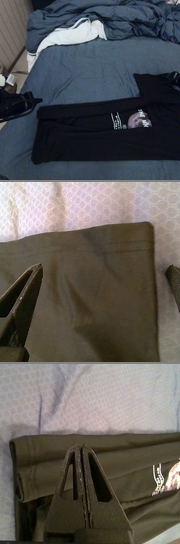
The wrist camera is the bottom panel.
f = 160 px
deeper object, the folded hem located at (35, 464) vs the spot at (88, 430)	The spot at (88, 430).
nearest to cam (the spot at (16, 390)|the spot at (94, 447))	The spot at (16, 390).
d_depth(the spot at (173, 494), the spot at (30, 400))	219 millimeters.
